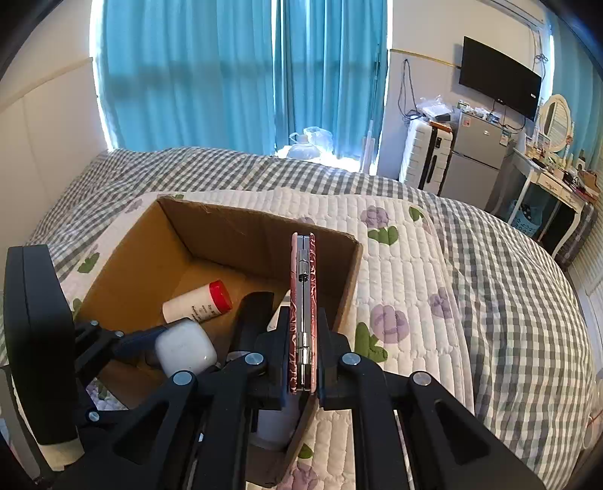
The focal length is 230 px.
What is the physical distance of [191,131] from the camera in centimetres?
108.5

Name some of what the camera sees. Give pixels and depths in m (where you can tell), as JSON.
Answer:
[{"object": "red patterned phone", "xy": [301, 308], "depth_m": 0.095}, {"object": "grey checked cover", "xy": [508, 301]}, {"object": "floral quilt", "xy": [407, 286], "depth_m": 0.254}, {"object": "small fridge", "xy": [475, 154], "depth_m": 1.111}]

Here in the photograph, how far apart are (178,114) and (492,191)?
6.793ft

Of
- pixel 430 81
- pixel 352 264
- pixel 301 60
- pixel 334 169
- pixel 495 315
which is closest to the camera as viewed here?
pixel 352 264

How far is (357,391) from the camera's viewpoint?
63mm

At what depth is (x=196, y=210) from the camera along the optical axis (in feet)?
0.688

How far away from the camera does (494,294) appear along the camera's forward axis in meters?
0.215

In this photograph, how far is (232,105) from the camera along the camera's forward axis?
4.185 feet

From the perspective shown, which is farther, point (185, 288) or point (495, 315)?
point (185, 288)

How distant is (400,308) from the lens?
237 millimetres

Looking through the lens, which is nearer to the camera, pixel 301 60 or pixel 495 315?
pixel 495 315

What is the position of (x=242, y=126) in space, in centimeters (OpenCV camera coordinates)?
(-42.6, -90.7, 145.3)

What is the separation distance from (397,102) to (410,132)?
1.052 ft

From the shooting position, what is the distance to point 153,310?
237 millimetres

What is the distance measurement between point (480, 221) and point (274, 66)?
78.89 inches

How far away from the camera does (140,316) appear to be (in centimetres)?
21.6

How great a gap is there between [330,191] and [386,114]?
1661mm

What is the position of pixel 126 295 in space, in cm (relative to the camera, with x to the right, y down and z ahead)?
(-18.7, 4.5, 19.4)
